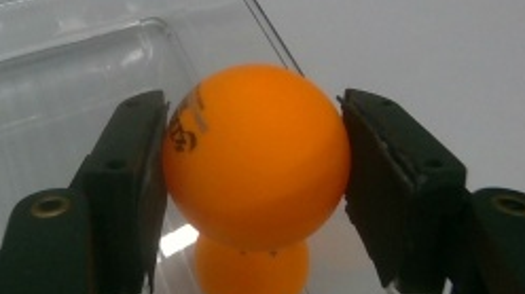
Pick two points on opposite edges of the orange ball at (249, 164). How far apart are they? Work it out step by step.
Physical size ≈ 3.2 cm
Edges: (193, 221), (320, 94)
Apparent size = √((320 - 193)² + (221 - 94)²) = 180 px
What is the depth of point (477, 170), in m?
0.224
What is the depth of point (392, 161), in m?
0.074
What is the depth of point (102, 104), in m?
0.217
